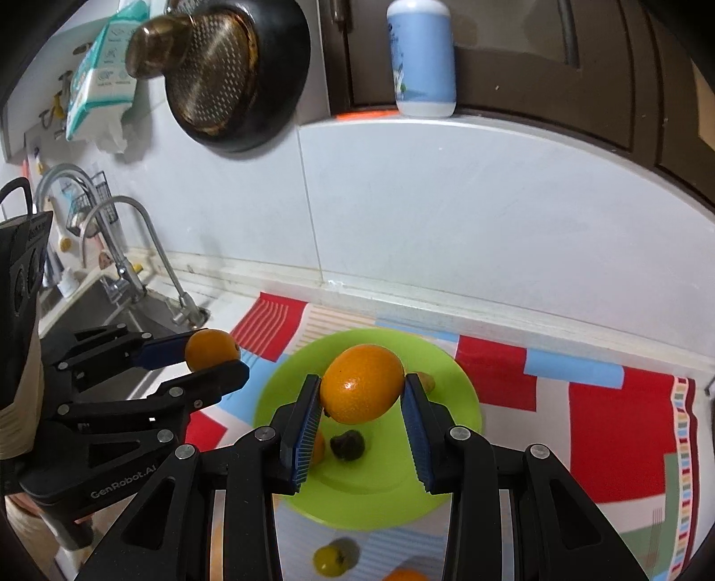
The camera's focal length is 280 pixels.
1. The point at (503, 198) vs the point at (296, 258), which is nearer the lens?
point at (503, 198)
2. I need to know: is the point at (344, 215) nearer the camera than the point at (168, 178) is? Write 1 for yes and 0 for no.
1
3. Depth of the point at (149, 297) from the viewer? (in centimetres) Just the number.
48.7
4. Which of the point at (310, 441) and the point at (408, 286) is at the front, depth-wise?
point at (310, 441)
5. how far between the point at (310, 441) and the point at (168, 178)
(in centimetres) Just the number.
48.6
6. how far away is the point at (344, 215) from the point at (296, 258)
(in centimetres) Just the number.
10.4
